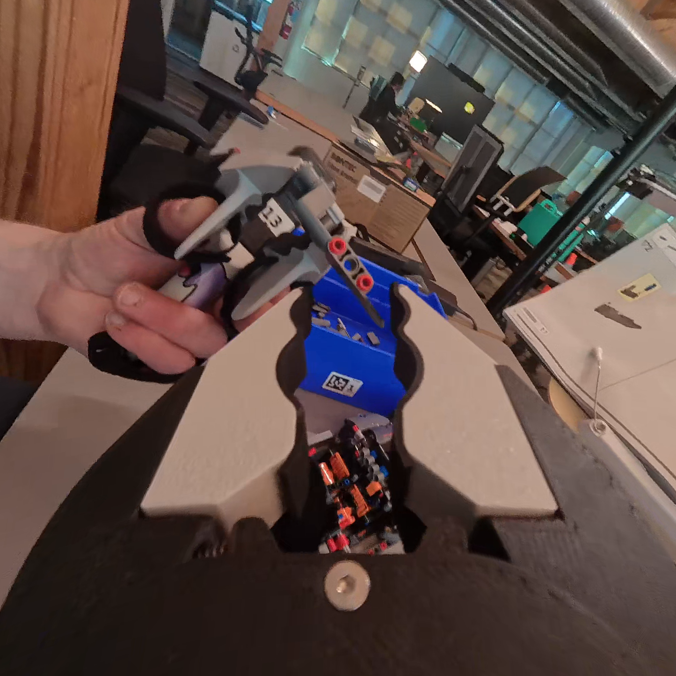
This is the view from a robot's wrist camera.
In the comparison between the open instruction booklet located at (655, 361) and the grey beam located at (347, 264), the closer to the camera is the grey beam.
The camera is separated from the blue bin located at (354, 356) by 41 centimeters.
Taking depth into account, the open instruction booklet located at (655, 361) and the point at (564, 512) are 41 centimeters apart.
Relative to the camera, the point at (646, 45) is deeper than the point at (111, 226) by 360 centimeters.
From the viewpoint, the point at (26, 259) is farther than the point at (564, 512) by approximately 17 centimeters.
